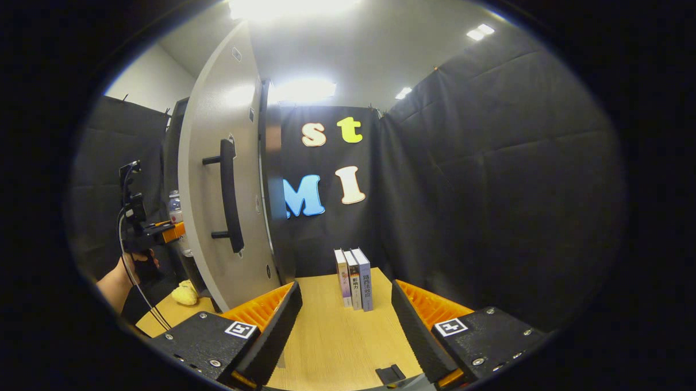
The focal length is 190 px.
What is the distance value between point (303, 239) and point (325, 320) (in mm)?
645

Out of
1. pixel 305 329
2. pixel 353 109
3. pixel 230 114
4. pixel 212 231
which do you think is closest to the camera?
pixel 212 231

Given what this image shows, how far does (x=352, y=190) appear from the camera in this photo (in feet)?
4.07

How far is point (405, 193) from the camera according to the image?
44.17 inches

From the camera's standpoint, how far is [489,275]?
0.51 meters

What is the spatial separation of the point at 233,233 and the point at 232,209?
31 millimetres

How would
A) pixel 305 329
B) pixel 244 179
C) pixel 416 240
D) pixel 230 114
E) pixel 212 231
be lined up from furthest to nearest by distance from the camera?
pixel 416 240, pixel 305 329, pixel 244 179, pixel 230 114, pixel 212 231

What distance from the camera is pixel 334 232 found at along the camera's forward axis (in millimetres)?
1154

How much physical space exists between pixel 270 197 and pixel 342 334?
559 millimetres

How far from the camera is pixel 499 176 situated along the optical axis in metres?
0.50

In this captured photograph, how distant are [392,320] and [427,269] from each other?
0.50 meters

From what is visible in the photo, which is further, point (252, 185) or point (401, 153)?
point (401, 153)

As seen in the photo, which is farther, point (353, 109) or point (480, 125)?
point (353, 109)

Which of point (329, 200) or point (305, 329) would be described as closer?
point (305, 329)

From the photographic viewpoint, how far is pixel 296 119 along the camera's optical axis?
4.260 ft

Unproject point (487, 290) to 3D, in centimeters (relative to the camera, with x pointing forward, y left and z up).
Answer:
(50.3, -58.9, -44.0)

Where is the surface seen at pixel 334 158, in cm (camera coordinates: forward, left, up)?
(128.1, 9.7, 30.1)

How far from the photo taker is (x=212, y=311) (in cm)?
50.6

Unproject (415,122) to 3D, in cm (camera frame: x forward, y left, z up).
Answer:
(96.4, -40.2, 49.3)

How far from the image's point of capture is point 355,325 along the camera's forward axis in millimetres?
487

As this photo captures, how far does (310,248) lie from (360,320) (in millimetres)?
661

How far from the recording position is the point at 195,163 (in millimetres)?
140

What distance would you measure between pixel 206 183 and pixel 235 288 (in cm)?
16.5
